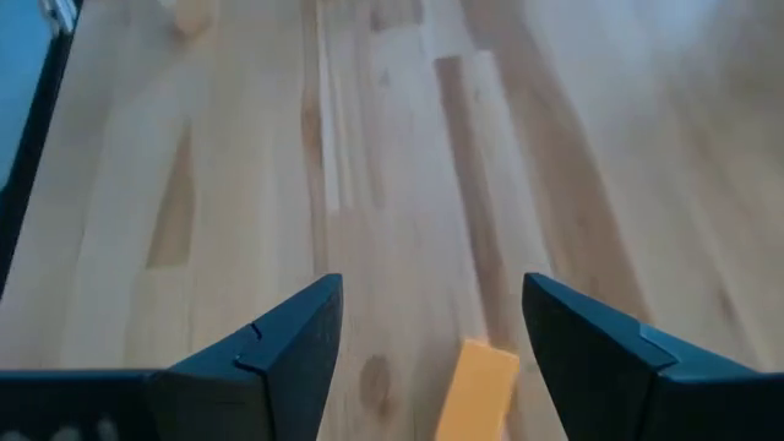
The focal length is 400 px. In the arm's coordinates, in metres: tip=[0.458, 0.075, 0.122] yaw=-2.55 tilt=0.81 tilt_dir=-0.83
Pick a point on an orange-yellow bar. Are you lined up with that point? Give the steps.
Orange-yellow bar: at (477, 386)
Spot straight below the gripper: (452, 350)
Gap right in the image ≈ 0.011 m
Gap up in the image ≈ -0.019 m
Image right, in the arm's axes = (cos(yaw), sin(yaw)) = (cos(-2.55), sin(-2.55)) = (-0.830, -0.558)
Image up, in the arm's axes = (-sin(yaw), cos(yaw)) = (0.558, -0.830)
Move = gap right · image right + gap up · image up = 0.011 · (-0.830, -0.558) + (-0.019) · (0.558, -0.830) = (-0.020, 0.010) m
New position = tip + move = (0.458, 0.075) + (-0.020, 0.010) = (0.438, 0.085) m
Length of the move = √((-0.020)² + 0.010²) = 0.022 m
Lined up (within 0.02 m)? 0.022 ≥ 0.02, so no
